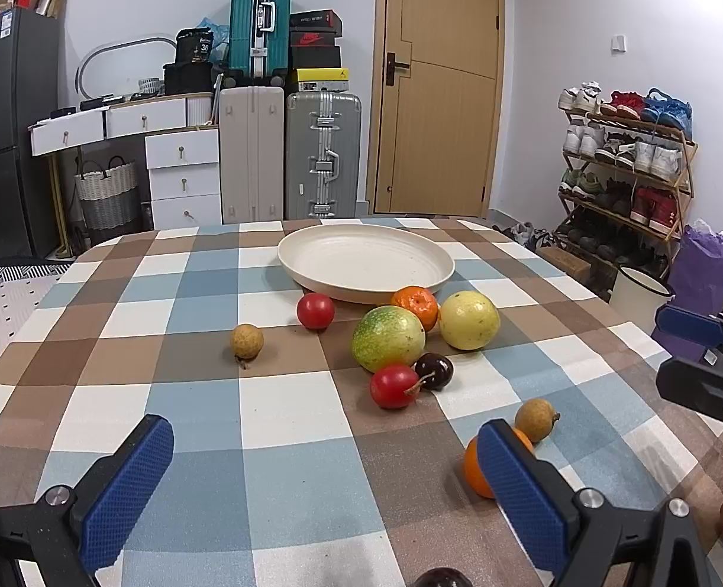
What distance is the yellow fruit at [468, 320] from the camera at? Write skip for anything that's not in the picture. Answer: The camera is 26.9 centimeters from the yellow fruit at [468, 320].
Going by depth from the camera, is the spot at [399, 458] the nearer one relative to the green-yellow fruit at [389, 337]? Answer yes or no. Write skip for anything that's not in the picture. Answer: yes
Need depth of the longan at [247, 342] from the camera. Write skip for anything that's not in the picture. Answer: 24.8 centimeters, roughly.
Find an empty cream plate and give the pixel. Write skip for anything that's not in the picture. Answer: [365, 262]
